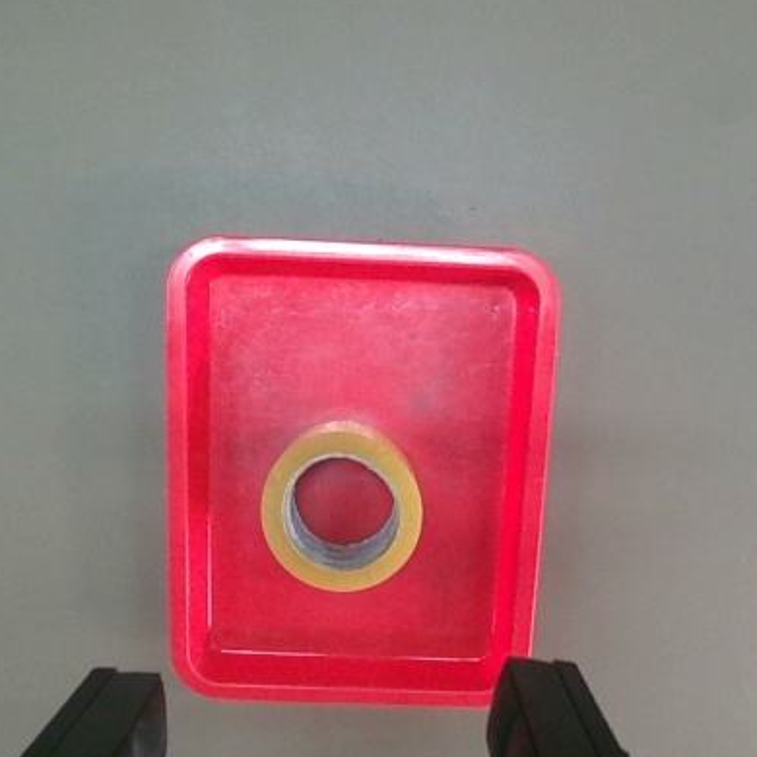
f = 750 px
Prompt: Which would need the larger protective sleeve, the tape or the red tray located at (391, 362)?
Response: the red tray

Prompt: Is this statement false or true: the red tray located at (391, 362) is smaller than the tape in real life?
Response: false

